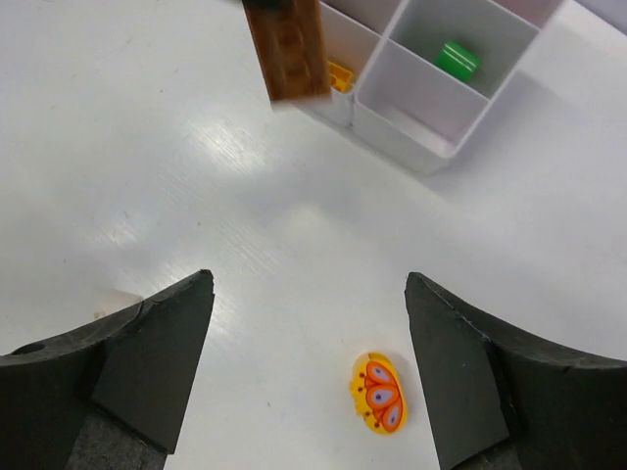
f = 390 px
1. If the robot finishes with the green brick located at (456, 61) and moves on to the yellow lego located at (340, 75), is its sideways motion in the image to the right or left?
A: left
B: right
A
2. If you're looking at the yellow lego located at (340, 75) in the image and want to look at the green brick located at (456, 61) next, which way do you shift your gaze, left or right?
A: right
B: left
A
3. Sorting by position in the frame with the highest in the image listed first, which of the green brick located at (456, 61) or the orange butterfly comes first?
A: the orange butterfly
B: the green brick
B
